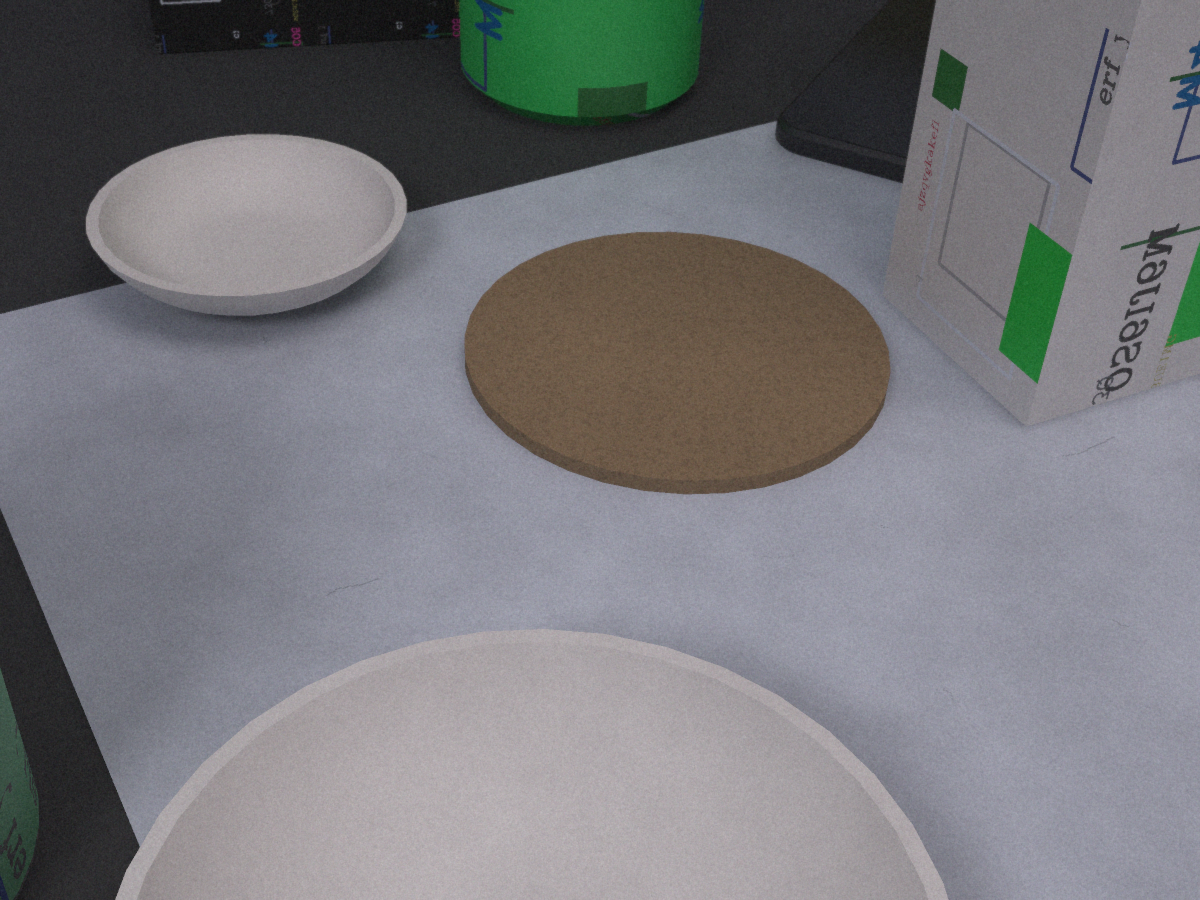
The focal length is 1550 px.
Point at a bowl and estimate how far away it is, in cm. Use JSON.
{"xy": [247, 222], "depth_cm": 41.4}
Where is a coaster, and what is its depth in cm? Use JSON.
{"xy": [676, 362], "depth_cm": 37.2}
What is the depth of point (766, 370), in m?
0.370
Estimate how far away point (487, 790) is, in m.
0.262
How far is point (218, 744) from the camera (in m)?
0.281
